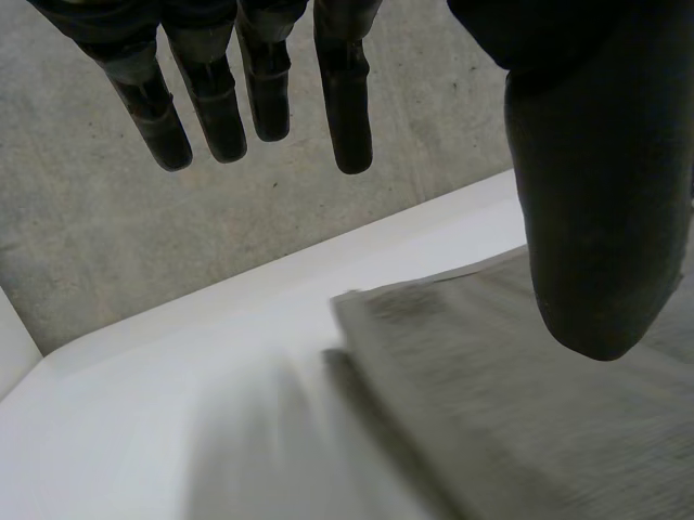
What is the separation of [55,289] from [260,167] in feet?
1.010

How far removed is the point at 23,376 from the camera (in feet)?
1.569

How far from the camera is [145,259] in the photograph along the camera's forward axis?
1.857 ft

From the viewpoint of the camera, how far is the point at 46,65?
0.491m

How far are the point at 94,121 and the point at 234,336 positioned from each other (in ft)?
1.115

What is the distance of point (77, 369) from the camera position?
439 millimetres

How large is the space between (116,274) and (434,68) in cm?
53.5

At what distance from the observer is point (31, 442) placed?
1.057ft

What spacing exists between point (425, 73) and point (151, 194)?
42.4 cm

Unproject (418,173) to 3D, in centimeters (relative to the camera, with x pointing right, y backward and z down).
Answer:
(10.8, -65.5, -13.8)

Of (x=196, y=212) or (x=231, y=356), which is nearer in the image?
(x=231, y=356)

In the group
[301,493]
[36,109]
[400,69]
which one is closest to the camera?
[301,493]

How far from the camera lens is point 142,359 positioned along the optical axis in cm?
41.1

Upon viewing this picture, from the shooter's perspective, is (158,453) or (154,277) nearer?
(158,453)

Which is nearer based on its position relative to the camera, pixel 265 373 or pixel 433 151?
pixel 265 373

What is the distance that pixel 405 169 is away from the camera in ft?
2.123

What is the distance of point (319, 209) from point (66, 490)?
1.457 ft

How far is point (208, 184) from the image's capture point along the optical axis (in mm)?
570

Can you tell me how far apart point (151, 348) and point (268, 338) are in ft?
0.479

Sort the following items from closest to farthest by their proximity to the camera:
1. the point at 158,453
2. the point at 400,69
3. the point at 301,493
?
the point at 301,493 → the point at 158,453 → the point at 400,69

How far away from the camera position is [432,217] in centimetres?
57.1

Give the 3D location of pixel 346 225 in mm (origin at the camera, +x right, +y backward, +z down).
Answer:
(-2, -636, -56)

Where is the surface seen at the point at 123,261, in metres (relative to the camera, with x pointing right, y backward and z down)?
(-0.297, -0.559, -0.003)
